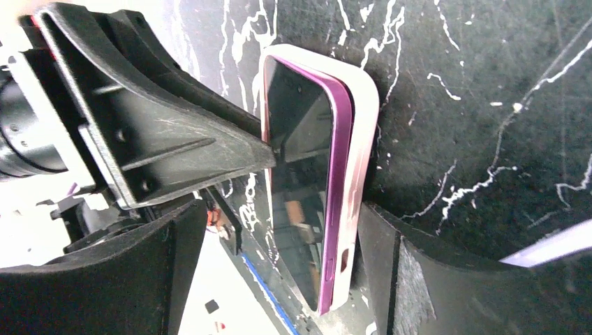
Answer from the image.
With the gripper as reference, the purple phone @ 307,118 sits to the right.
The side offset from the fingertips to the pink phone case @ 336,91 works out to 0.02 m right.
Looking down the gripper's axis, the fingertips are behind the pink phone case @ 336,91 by 0.01 m.
